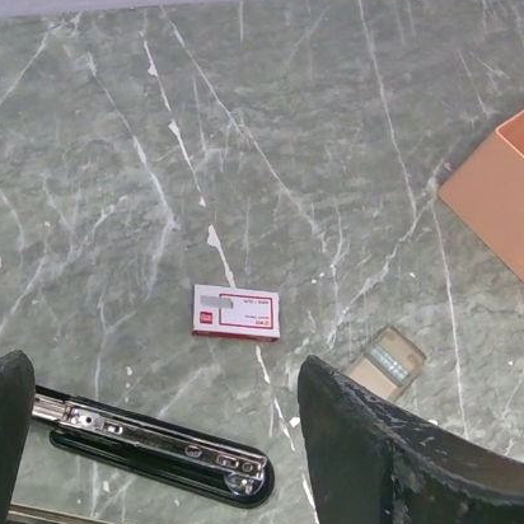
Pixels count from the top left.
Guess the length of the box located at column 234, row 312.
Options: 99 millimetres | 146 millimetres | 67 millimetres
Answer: 67 millimetres
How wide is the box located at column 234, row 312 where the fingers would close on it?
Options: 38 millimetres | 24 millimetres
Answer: 38 millimetres
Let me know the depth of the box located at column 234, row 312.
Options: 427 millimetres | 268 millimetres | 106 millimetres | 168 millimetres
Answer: 427 millimetres
